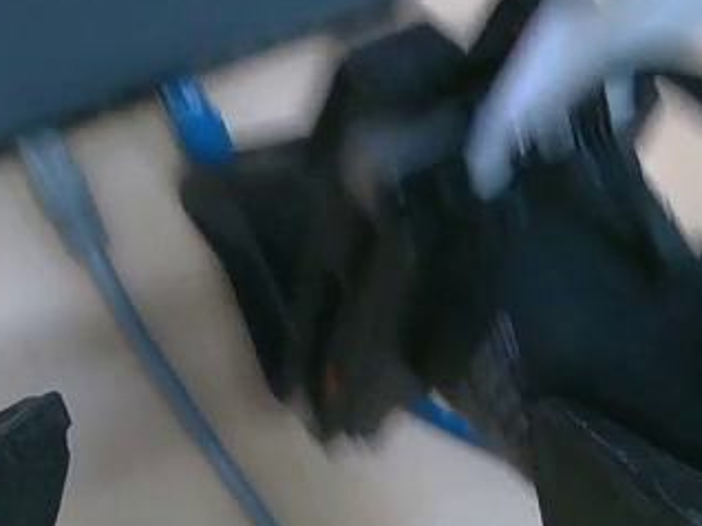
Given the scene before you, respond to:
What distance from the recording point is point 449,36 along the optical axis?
5.44 inches

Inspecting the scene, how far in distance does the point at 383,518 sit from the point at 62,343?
4.26 inches

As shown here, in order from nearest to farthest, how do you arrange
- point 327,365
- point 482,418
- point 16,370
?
point 482,418
point 327,365
point 16,370

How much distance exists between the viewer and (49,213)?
9.11 inches

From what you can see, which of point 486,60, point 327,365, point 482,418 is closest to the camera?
point 486,60

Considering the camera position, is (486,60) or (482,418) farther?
(482,418)

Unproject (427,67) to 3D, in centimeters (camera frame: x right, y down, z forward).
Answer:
(1.2, -3.0, 13.7)

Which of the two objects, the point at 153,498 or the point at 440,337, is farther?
the point at 153,498

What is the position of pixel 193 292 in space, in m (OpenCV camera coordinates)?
(-0.045, 0.009, 0.246)

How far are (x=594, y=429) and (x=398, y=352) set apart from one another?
48mm

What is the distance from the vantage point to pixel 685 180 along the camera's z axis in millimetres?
341

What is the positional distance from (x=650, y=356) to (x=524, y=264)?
25 mm

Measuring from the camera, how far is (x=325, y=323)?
0.180 m

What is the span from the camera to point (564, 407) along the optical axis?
13.5cm

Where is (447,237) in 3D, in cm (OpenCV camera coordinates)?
(1.5, -0.4, 14.0)

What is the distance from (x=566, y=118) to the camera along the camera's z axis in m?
0.144

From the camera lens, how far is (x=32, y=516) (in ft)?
0.425

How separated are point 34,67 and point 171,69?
1.40 inches

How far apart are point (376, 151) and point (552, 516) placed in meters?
0.065

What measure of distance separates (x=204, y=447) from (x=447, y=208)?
0.431ft

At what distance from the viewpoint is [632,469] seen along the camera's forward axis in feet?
0.340

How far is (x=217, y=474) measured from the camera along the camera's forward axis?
24.0 centimetres

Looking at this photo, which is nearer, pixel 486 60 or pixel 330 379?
pixel 486 60
